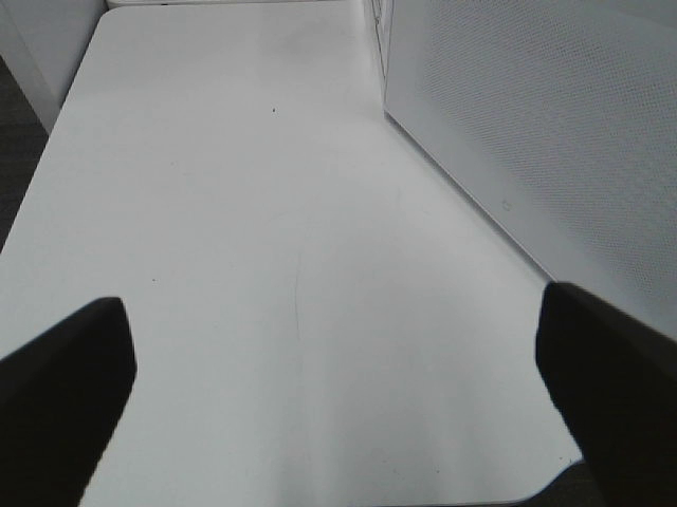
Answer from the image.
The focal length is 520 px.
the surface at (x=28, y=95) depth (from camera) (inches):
23
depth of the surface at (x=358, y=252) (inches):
18
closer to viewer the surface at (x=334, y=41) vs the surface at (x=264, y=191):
surface at (x=264, y=191)
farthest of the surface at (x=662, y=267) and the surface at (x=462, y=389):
surface at (x=462, y=389)
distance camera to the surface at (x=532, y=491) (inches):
13
